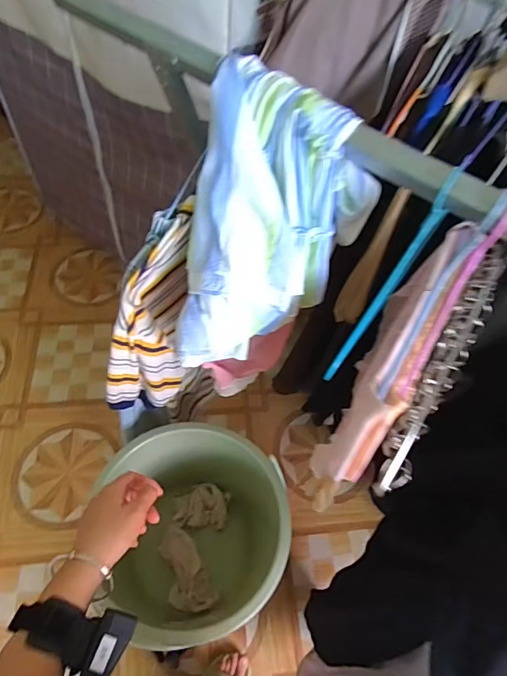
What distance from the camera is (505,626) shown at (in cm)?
38.9

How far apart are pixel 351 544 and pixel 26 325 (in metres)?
1.403

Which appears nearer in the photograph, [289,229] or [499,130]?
[289,229]

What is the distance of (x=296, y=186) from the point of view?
461mm

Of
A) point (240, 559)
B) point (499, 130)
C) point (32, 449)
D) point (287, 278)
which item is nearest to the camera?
point (287, 278)

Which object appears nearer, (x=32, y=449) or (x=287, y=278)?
(x=287, y=278)

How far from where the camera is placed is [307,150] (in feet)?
1.431

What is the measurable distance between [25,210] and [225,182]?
1.893 meters

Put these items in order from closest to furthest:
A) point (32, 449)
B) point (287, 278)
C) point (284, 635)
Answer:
point (287, 278) < point (284, 635) < point (32, 449)

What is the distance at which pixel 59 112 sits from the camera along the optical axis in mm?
1373

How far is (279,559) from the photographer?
66.7cm

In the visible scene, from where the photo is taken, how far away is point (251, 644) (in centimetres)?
118.5

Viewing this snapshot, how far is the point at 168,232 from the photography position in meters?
0.516

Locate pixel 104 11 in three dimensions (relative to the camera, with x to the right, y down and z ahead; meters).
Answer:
(-0.175, -0.384, 0.509)

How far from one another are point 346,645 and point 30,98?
174.1 cm

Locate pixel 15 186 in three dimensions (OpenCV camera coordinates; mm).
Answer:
(-1133, -722, 2060)

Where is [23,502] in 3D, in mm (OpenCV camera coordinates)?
(-706, 504, 1327)

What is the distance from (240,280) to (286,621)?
1.134 metres

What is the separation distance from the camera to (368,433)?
16.70 inches

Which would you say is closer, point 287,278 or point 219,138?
point 219,138

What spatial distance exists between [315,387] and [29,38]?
4.249 ft

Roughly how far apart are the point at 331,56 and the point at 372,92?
4.25 inches

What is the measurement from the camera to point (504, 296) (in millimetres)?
715
